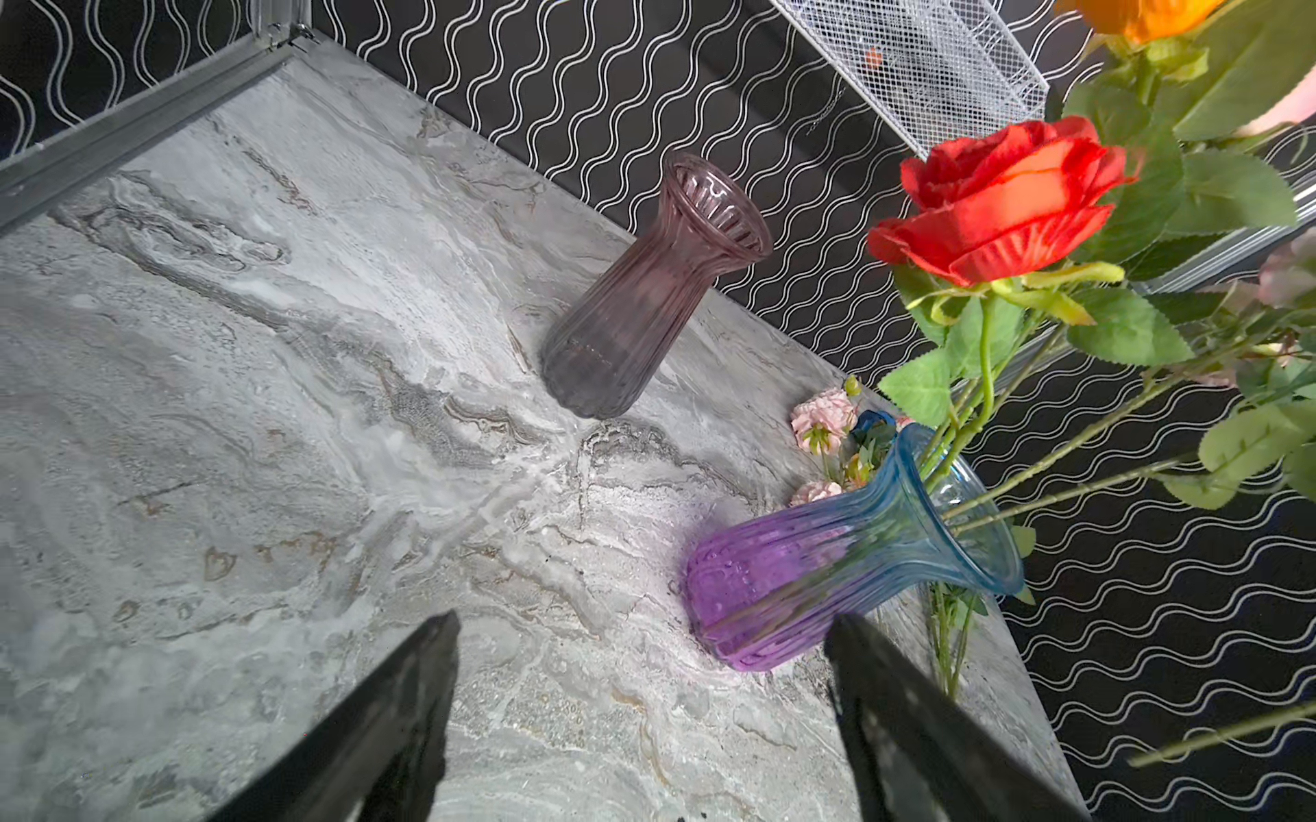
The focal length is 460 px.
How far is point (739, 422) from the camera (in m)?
0.58
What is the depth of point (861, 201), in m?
0.68
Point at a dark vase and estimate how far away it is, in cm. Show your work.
Location: (641, 299)
Endpoints: (576, 415), (733, 181)
Size in pixels = sqrt((733 - 576)**2 + (415 - 181)**2) = 282 px
Real size ~ 22.7 cm
Depth = focal length * real size / size in pixels = 460 * 22.7 / 282 = 37.0 cm
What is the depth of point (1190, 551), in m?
0.61
